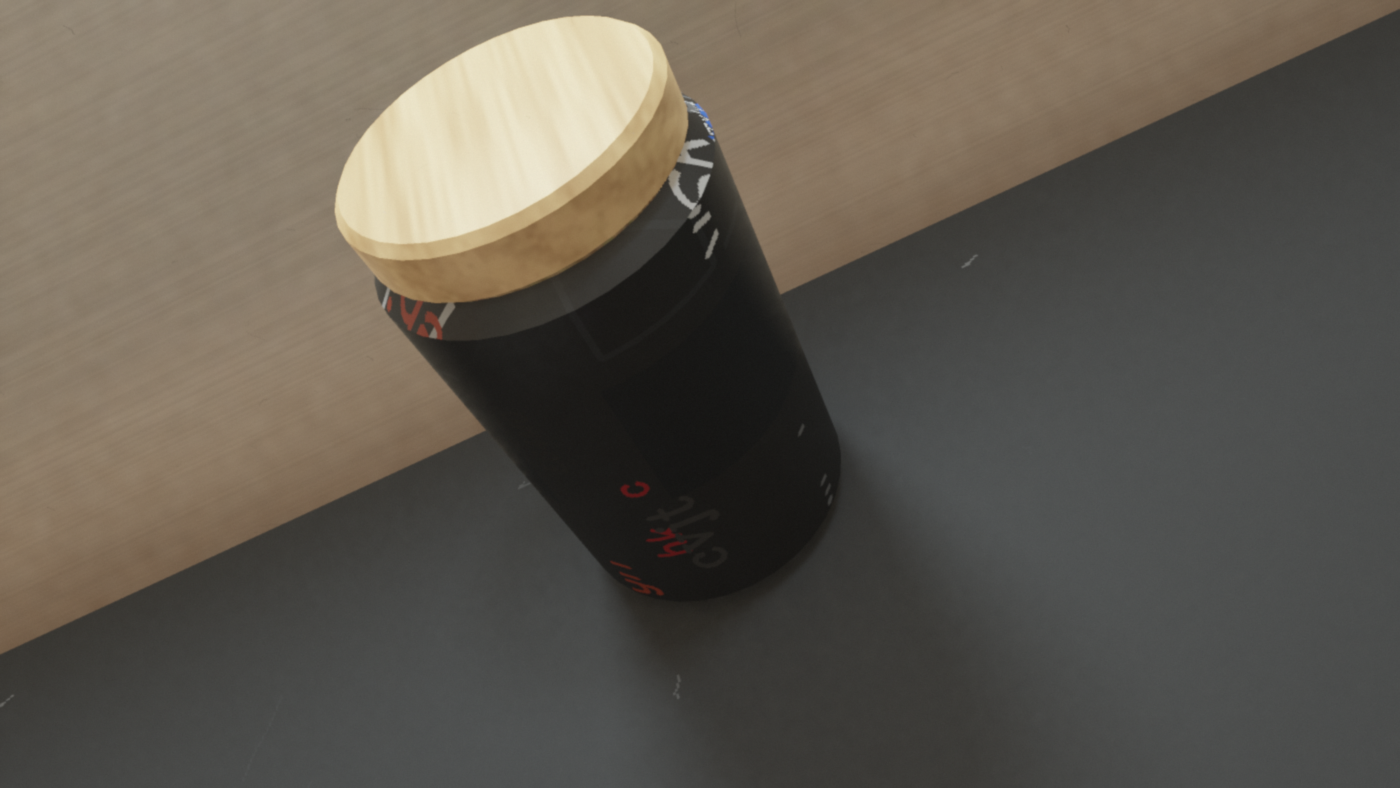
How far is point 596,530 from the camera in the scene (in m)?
0.23

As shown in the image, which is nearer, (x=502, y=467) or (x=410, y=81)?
(x=502, y=467)

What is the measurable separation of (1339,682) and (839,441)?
12.8cm

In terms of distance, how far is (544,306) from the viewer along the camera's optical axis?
0.17 m

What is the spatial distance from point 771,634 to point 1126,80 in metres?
0.31

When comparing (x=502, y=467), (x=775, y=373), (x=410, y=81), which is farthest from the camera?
(x=410, y=81)

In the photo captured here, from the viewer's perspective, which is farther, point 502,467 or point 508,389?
point 502,467

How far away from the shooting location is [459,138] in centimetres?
18.5

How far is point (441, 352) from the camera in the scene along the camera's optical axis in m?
0.19

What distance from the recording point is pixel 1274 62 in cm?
43.0

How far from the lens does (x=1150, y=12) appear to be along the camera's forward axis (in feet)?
1.30

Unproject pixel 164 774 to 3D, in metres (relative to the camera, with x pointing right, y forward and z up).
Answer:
(-0.158, 0.284, -0.113)

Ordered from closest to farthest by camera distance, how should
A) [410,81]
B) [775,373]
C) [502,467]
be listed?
[775,373] < [502,467] < [410,81]

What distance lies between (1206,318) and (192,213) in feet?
1.11

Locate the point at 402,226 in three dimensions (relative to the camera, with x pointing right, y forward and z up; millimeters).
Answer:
(-53, 172, 30)

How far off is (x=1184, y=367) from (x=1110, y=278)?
3.8cm

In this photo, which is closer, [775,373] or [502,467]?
[775,373]

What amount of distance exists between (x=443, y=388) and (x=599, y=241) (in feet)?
0.94

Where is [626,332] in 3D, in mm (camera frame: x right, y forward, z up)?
(-14, 180, 12)

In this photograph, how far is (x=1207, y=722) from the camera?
0.650 ft

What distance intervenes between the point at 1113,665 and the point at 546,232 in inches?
6.04

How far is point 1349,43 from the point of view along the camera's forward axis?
303 mm

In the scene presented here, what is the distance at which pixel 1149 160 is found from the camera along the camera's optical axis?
301 mm
